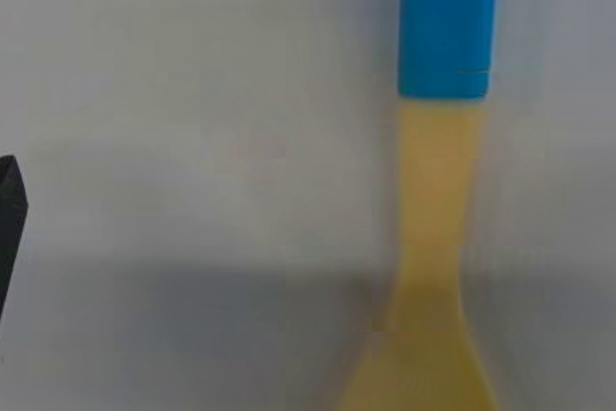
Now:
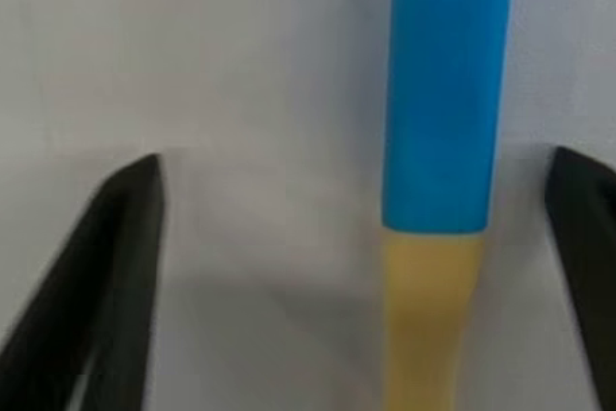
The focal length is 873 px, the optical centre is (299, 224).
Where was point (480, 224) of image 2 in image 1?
[482, 90]
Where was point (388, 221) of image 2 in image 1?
[403, 88]
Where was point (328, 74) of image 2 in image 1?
out of view
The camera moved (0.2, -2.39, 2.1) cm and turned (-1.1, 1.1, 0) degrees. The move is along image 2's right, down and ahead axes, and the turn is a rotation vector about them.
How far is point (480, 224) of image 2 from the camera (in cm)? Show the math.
Same point in image 1: (482, 90)
Lens distortion: small
With the camera's turn undone = (482, 90) rotated by (1.1, -1.1, 0) degrees = (465, 73)
Disparity in y = 73 - 224 = -151 px
Pixels from centre = 73 - 224 = -151 px
Depth = (focal length · move down - pixels from centre · move ahead) / disparity = (873 · (-2.39) - (-151) · 2.1) / (-151) = (-2086.47 - (-317.1)) / (-151) = -1769.37 / (-151) = 11.7 cm
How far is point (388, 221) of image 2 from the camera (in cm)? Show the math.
Same point in image 1: (403, 88)
Lens distortion: small
With the camera's turn undone = (403, 88) rotated by (1.1, -1.1, 0) degrees = (386, 71)
Disparity in y = 71 - 221 = -150 px
Pixels from centre = 71 - 224 = -153 px
Depth = (focal length · move down - pixels from centre · move ahead) / disparity = (873 · (-2.39) - (-153) · 2.1) / (-150) = (-2086.47 - (-321.3)) / (-150) = -1765.17 / (-150) = 11.8 cm
